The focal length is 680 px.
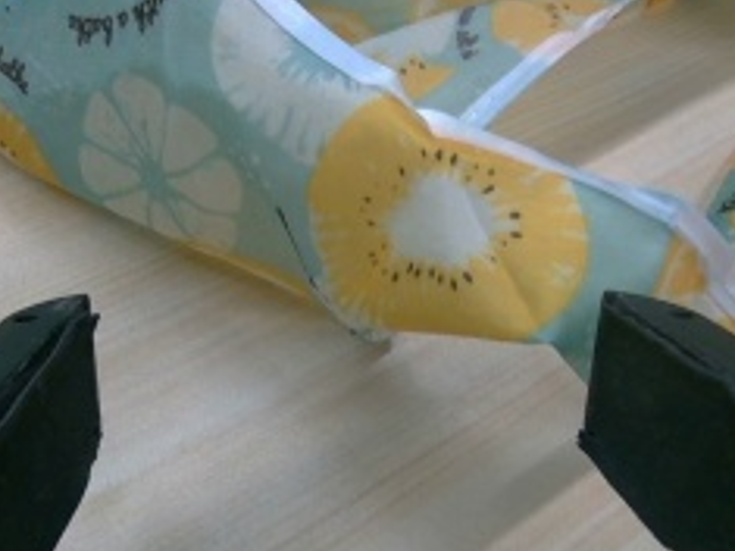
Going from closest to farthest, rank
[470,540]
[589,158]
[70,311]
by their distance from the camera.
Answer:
[70,311], [470,540], [589,158]

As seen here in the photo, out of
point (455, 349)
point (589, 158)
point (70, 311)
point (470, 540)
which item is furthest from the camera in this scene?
point (589, 158)

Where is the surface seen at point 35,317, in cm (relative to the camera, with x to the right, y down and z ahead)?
(-4.4, 0.6, 8.6)

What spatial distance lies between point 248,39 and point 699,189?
14.6 centimetres

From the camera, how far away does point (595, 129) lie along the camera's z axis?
210mm

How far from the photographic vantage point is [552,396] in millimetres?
158

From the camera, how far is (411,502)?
0.460ft

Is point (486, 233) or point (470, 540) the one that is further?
point (470, 540)

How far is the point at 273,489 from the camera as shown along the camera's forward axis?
13.7 centimetres

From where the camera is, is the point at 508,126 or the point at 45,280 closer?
the point at 45,280

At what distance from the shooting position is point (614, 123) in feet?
0.697

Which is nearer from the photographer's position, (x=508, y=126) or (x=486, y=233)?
(x=486, y=233)

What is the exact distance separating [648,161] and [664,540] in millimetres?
144

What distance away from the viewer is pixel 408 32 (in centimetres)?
18.8

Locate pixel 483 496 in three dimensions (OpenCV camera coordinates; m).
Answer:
(0.023, 0.046, 0.143)

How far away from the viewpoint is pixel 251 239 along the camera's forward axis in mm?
142

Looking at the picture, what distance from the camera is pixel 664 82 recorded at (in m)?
0.227

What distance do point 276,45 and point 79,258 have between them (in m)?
0.085

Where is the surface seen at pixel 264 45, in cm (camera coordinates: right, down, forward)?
(-1.6, -3.6, 10.6)

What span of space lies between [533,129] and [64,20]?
0.132 metres

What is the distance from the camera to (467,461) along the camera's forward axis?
0.147 meters

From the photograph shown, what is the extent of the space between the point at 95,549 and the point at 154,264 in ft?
0.219
